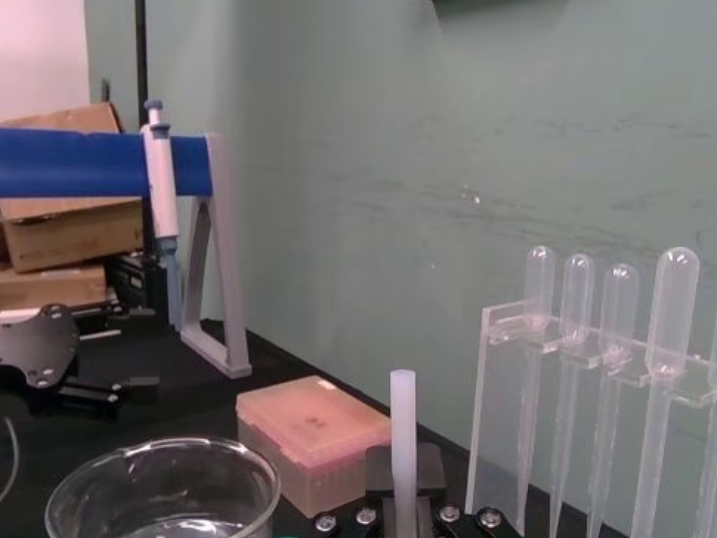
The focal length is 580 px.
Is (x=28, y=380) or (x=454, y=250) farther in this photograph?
(x=454, y=250)

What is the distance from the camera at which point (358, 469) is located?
1.457ft

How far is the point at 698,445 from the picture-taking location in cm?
61.1

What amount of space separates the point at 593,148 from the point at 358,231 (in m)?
0.48

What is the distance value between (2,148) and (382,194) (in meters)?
0.59

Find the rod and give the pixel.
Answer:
(401, 439)

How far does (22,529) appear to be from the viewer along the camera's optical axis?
0.40 meters

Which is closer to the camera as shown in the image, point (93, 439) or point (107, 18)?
point (93, 439)

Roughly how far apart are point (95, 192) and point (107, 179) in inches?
0.73

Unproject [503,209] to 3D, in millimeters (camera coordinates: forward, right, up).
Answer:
(797, 199, 83)

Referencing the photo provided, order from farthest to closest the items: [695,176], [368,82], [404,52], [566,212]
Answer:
[368,82]
[404,52]
[566,212]
[695,176]

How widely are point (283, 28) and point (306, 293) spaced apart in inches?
21.61

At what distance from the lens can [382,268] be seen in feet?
3.36

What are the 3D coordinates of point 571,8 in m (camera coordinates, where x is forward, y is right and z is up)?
(0.680, 0.254, 0.312)

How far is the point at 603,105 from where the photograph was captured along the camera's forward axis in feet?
2.18

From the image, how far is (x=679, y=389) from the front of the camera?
226 mm

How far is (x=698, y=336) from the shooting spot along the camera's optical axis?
0.61m

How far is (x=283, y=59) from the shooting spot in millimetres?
1198
